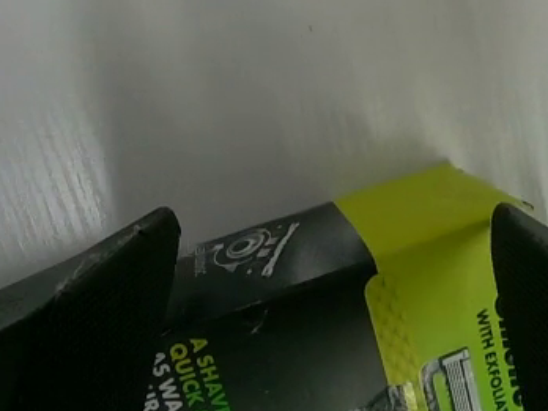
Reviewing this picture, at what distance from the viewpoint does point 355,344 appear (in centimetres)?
14.9

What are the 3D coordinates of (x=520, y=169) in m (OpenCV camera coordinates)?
(0.083, -0.012, 0.200)

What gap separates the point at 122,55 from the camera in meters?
0.18

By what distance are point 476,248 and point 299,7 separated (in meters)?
0.09

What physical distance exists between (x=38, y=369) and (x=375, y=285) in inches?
3.22

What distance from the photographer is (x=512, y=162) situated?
0.20m

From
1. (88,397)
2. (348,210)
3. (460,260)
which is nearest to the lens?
(88,397)

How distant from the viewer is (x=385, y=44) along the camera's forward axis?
0.18 m

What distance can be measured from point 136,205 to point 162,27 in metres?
0.05

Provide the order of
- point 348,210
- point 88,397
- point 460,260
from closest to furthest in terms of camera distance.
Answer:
point 88,397 < point 460,260 < point 348,210

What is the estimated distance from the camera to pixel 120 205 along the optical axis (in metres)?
0.19

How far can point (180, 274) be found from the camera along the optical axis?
17.0 cm

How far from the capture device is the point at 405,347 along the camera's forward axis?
5.96 inches

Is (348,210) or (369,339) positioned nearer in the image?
(369,339)

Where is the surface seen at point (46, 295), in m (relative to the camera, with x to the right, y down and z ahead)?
(-0.033, 0.013, 0.096)

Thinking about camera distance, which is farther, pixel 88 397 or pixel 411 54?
pixel 411 54

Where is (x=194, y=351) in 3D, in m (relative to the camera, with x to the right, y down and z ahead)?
(-0.018, 0.033, 0.145)

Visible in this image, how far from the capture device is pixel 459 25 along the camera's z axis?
18.5 cm

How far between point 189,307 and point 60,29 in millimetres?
86

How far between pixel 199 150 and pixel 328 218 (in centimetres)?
4.4

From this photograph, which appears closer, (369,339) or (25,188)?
(369,339)

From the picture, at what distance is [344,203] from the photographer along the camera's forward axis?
0.19 m
